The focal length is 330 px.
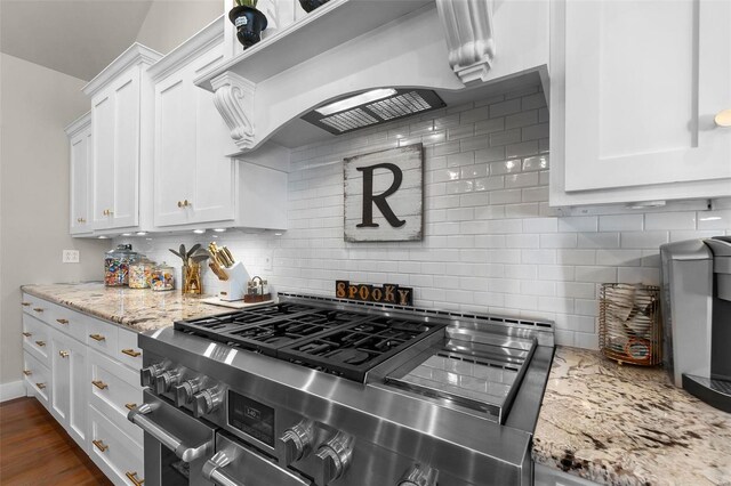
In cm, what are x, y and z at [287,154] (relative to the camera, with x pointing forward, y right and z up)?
(192, -46, 52)

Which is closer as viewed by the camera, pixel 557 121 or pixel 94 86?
pixel 557 121

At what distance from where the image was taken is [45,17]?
9.25ft

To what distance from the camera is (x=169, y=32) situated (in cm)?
288

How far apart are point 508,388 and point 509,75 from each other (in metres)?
0.81

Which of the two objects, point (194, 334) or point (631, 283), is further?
point (194, 334)

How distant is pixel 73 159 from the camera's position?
3232 mm

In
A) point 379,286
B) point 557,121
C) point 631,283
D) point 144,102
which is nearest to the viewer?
point 557,121

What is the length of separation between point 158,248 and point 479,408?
308 centimetres

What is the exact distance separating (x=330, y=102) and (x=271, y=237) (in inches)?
39.4

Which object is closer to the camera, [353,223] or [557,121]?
[557,121]

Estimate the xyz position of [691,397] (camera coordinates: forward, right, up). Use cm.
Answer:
(73, 73, -35)

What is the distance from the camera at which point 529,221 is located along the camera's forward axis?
1.18m

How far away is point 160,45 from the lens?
2.98m

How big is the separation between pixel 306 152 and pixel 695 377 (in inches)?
69.2

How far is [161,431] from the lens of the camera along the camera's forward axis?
3.64 feet

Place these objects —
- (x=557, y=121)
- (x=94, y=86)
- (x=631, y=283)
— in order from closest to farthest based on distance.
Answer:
(x=557, y=121) < (x=631, y=283) < (x=94, y=86)

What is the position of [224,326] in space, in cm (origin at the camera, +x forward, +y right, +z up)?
(131, -57, -34)

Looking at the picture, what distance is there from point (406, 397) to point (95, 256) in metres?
4.03

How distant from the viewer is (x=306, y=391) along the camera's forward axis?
0.79 metres

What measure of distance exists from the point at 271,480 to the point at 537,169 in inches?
50.6

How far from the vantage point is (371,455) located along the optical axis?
0.69m

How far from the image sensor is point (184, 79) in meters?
2.01
